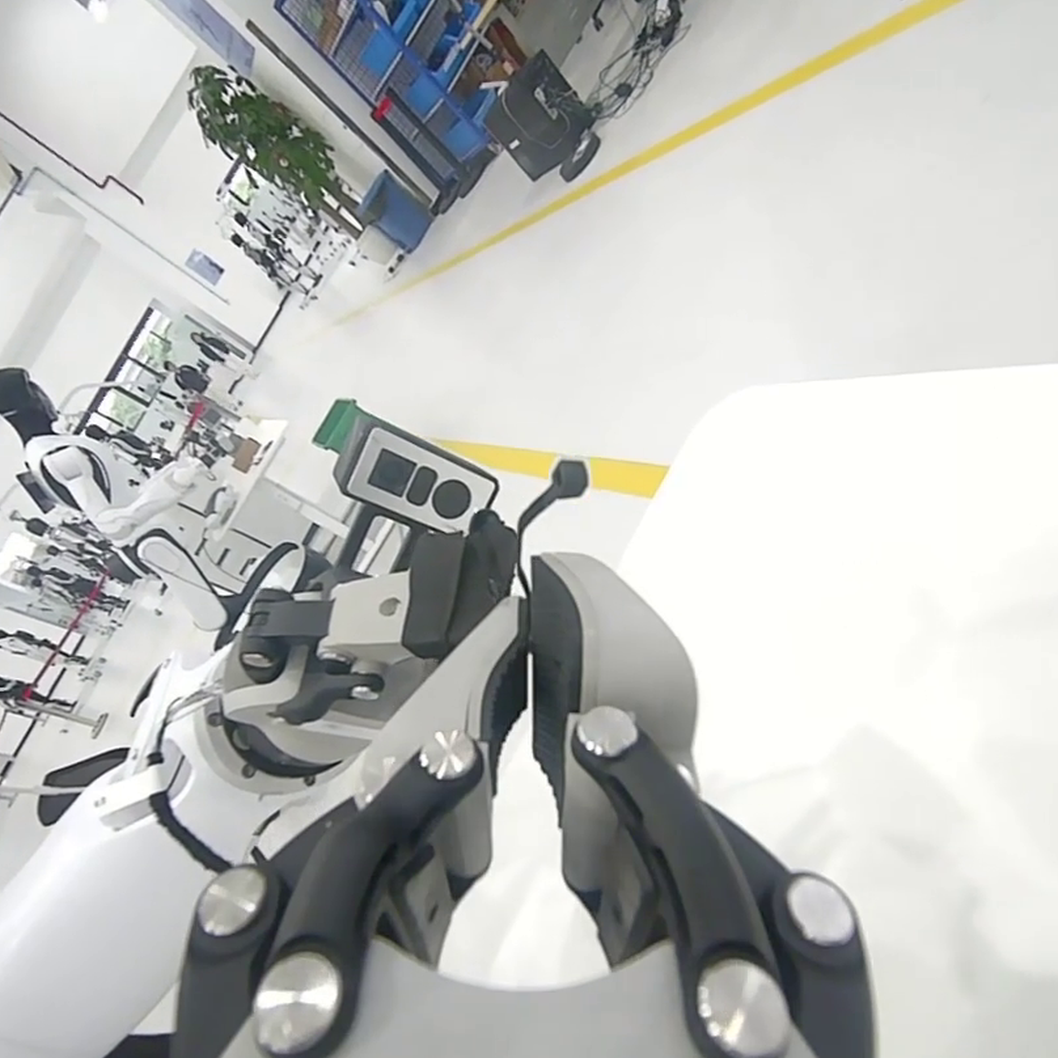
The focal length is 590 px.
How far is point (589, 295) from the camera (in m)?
2.34
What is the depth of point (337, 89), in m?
4.20
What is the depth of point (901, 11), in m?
1.69
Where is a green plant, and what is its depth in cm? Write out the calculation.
Location: (240, 119)
Edges: (245, 162), (284, 105)
Apparent size = √((284 - 245)² + (162 - 105)²) = 69 px
Actual size ≈ 52.1 cm
Distance from the camera = focal length × actual size / apparent size = 590 × 52.1 / 69 = 445.5 cm
